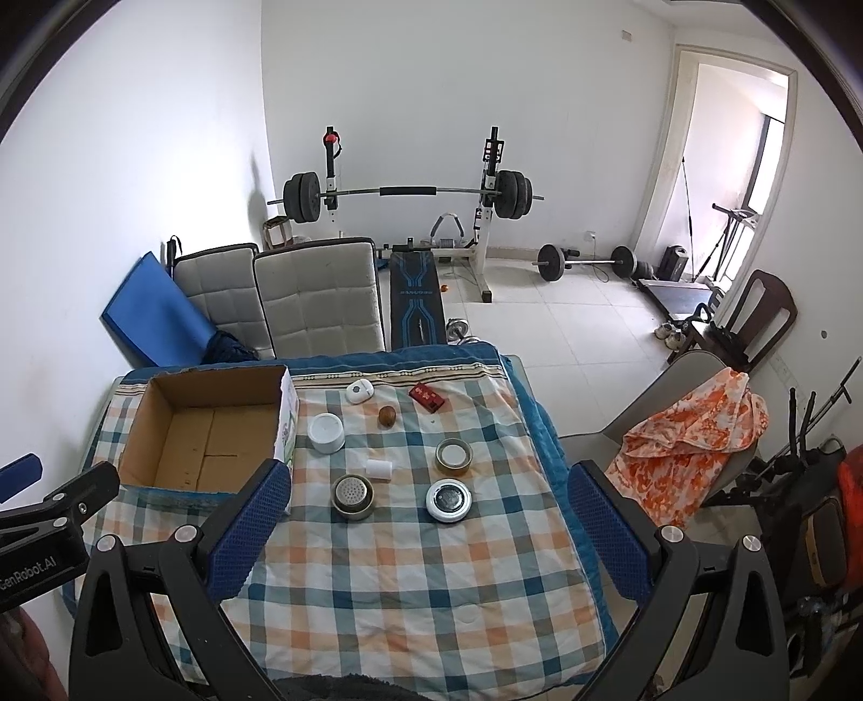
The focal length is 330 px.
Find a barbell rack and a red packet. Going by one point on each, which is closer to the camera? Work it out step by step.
Barbell rack: pixel (410, 191), depth: about 174.2 cm
Red packet: pixel (426, 398), depth: about 64.6 cm
Compare the depths: 64.6 < 174.2
Closer to the camera: red packet
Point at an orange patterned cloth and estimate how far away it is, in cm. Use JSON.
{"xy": [696, 448], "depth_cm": 60.9}
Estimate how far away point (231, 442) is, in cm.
55.4
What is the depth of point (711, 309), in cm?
171.8
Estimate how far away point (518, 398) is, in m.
0.641
